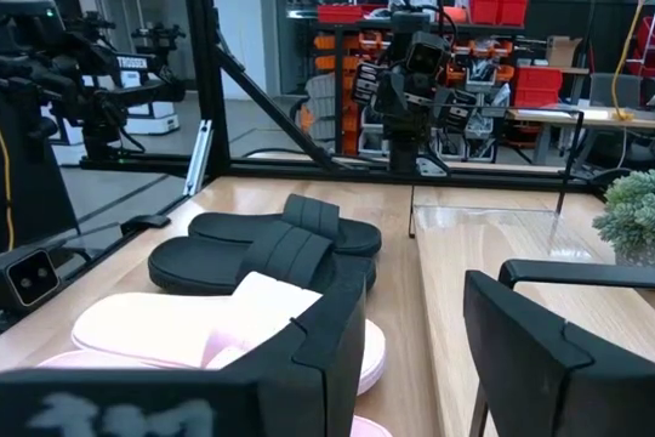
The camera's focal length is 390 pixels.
[INFO] forward fingertip travel left to the wide strap @ x=309, y=213: 35.1 cm.
[INFO] the pink slide @ x=161, y=329 in-plane TCP correction: Left by 18.1 cm, down by 13.5 cm.
[INFO] TCP to the pink slide @ x=161, y=329 along tool axis: 16.4 cm.
